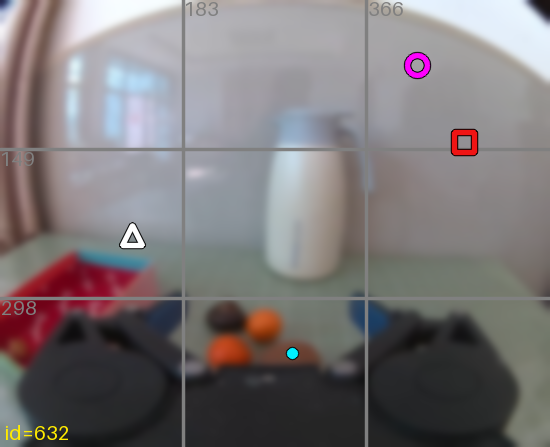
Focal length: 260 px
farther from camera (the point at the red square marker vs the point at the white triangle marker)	The point at the white triangle marker.
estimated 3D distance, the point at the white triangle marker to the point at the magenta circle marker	732 millimeters.
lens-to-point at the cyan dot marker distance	206 millimeters.
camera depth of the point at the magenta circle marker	368 millimeters.
